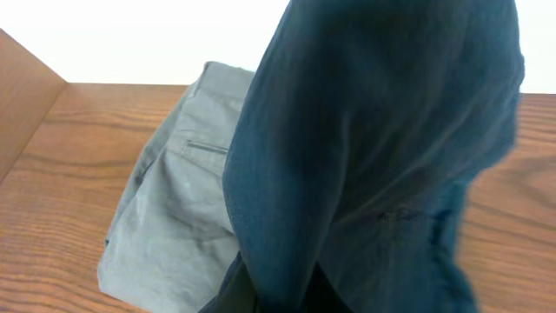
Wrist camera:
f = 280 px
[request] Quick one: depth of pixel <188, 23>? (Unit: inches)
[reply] 11.7 in
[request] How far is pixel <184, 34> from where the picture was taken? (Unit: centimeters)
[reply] 31.3 cm
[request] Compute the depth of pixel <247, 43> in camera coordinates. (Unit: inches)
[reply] 12.0 in
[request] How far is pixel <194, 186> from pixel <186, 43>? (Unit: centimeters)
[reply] 16.9 cm
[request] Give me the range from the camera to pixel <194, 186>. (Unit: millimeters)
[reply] 272 mm
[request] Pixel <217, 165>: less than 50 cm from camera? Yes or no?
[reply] Yes
